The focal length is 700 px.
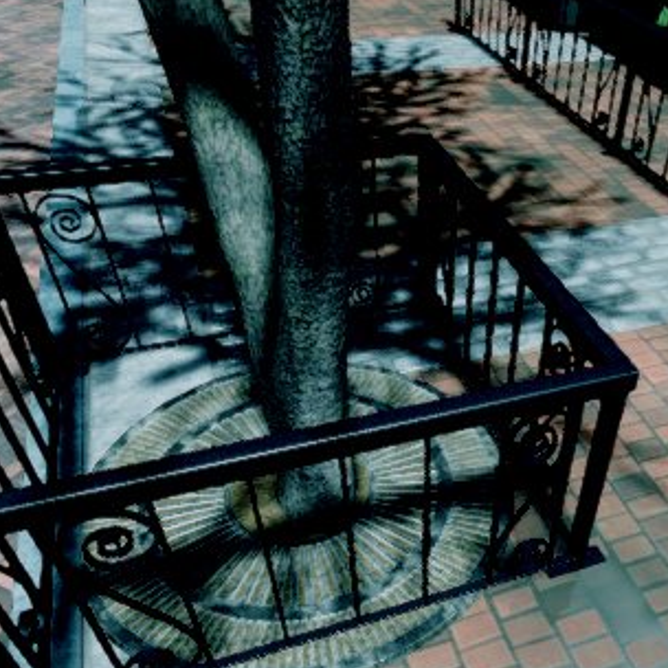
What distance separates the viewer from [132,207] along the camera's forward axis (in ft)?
18.2

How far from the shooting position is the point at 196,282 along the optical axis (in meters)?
4.67

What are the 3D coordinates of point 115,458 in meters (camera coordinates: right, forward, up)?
(-0.96, 3.43, -0.59)

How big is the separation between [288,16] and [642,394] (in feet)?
8.94

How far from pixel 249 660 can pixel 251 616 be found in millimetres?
221

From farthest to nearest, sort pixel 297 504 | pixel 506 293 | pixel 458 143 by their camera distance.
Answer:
pixel 458 143
pixel 506 293
pixel 297 504

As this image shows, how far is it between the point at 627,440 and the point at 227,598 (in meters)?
1.99

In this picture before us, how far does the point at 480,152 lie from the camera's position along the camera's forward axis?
20.6 feet

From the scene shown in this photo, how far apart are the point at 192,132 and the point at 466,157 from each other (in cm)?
424

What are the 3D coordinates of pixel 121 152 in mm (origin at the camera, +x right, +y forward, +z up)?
(-1606, 6353, 1390)

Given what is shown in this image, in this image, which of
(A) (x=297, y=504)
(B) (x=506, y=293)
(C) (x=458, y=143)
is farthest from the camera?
(C) (x=458, y=143)

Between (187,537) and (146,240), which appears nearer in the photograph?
(187,537)

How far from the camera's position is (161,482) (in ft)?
6.15

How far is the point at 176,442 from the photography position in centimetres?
348

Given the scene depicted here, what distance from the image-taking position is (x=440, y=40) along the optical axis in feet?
29.5

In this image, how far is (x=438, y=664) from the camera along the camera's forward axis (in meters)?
2.42

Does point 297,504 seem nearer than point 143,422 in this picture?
Yes

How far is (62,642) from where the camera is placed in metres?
2.66

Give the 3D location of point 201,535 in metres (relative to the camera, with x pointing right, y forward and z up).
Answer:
(-0.53, 3.00, -0.85)

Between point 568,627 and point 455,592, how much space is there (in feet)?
1.50

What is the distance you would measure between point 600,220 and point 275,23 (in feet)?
13.3

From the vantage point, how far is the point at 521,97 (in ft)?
24.3
